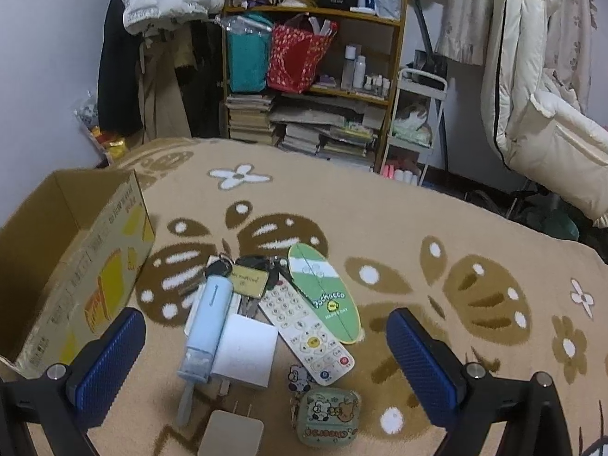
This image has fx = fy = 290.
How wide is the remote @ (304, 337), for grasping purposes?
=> 0.042 metres
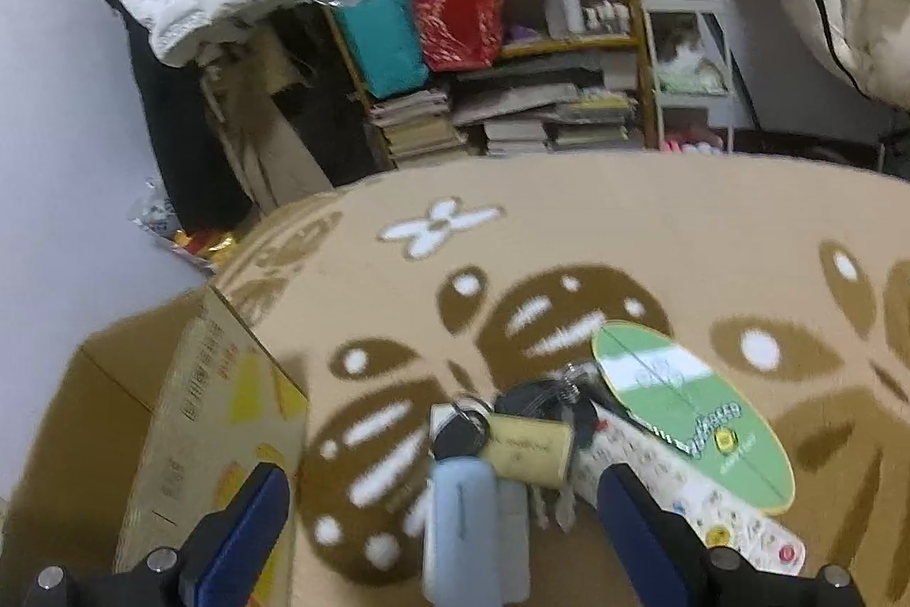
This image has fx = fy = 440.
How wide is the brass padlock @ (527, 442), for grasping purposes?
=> 0.040 metres
